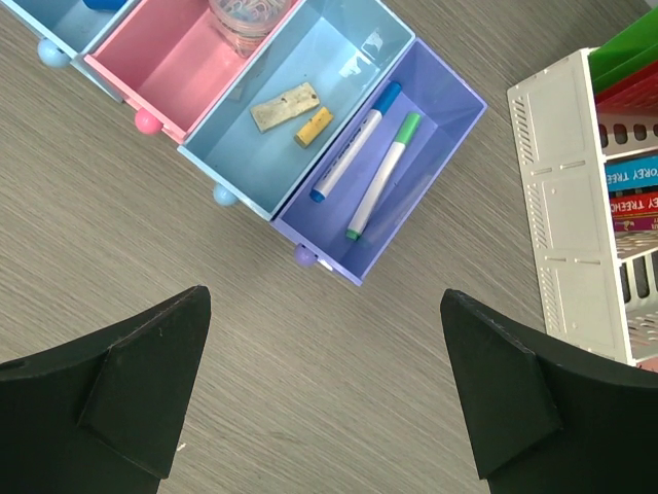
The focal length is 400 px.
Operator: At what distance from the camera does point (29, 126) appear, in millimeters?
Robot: about 303 mm
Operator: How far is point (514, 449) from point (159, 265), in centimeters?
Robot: about 29.8 cm
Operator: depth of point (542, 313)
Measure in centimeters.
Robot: about 39.6 cm
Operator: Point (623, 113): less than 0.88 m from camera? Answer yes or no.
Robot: yes
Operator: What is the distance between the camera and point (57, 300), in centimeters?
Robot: about 31.2 cm
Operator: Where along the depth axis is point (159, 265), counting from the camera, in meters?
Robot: about 0.325 m
